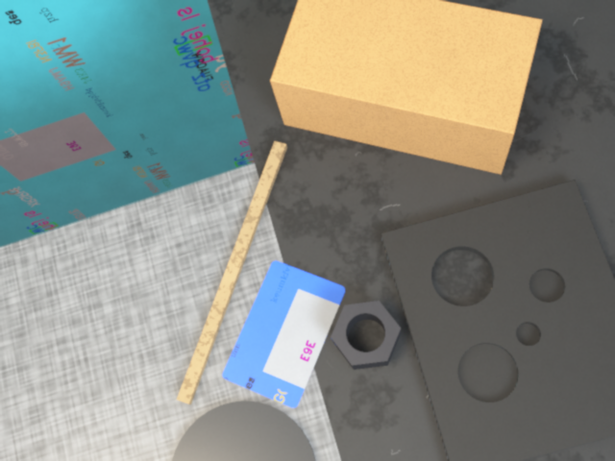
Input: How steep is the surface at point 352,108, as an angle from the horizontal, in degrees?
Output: 90
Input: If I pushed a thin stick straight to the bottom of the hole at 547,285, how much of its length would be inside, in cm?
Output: 0.5
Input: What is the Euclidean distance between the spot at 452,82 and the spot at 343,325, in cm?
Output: 16.6
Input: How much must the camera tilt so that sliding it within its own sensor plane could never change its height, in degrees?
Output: 19
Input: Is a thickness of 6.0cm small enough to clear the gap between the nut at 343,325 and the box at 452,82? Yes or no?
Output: Yes.
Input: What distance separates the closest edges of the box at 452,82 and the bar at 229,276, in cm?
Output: 1.6
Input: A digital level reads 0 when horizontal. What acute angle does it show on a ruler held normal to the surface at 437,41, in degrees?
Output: 90
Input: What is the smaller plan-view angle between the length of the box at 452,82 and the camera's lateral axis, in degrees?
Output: 17
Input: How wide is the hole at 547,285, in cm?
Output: 2.2
